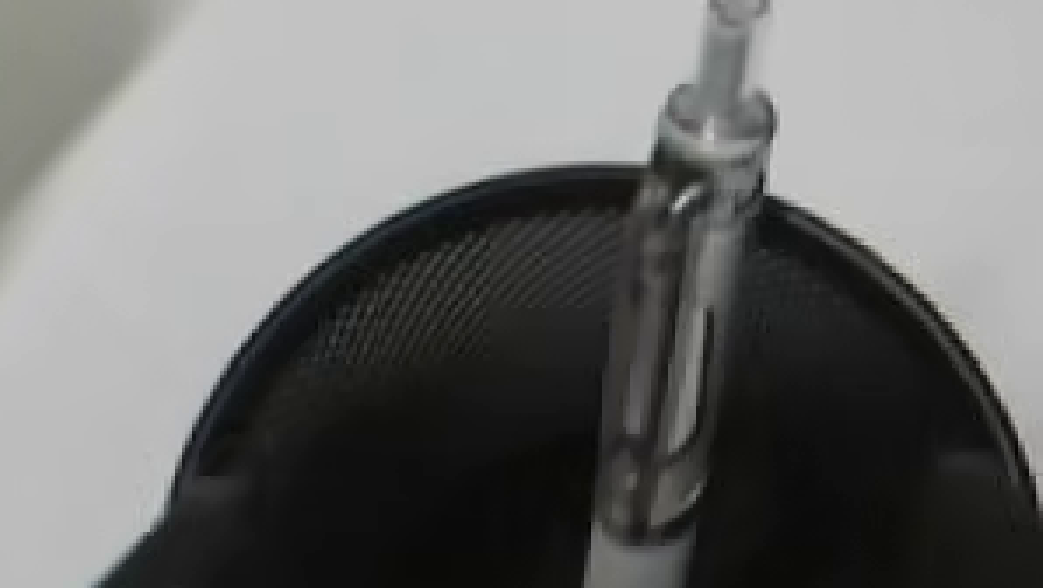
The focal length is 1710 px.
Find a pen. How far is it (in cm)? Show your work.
Position in the image: (659, 488)
Edges: (598, 444), (708, 465)
Size in pixels = √((708 - 598)² + (465 - 444)²) = 112 px
Physical size ≈ 1.0 cm
Distance = focal length · physical size / size in pixels = 1710 · 1.0 / 112 = 15.3 cm
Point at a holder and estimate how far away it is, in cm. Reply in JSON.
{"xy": [271, 411], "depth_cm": 17.7}
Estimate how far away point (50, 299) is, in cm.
26.9
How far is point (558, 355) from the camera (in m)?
0.210
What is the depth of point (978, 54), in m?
0.294
